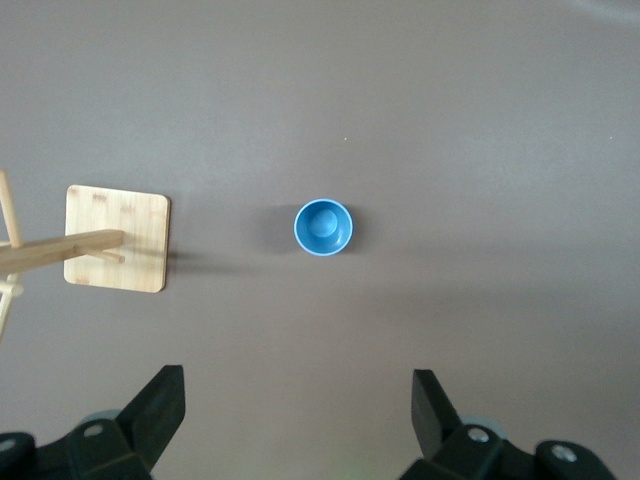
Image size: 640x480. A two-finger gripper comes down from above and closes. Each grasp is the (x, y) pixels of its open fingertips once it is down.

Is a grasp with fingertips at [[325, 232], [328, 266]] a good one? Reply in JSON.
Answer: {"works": true}

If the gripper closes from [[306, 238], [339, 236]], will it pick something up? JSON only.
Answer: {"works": false, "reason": "too_narrow"}

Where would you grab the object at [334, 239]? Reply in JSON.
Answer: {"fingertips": [[292, 237], [353, 237]]}

